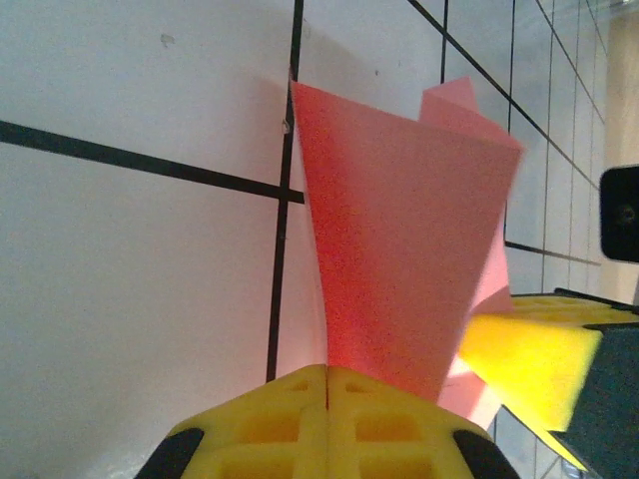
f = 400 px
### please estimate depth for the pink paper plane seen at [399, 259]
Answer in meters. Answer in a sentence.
Seen from the camera, the pink paper plane seen at [399, 259] lies at a depth of 0.11 m.

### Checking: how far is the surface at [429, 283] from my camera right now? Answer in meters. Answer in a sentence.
The estimated depth of the surface at [429, 283] from the camera is 0.11 m.

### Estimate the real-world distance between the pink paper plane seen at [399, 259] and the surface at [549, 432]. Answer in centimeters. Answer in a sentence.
The direct distance between the pink paper plane seen at [399, 259] and the surface at [549, 432] works out to 7 cm.

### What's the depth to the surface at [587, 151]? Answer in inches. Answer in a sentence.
The camera is separated from the surface at [587, 151] by 19 in.

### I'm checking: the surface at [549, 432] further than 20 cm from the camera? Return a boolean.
False

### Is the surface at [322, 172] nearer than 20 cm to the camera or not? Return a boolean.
True

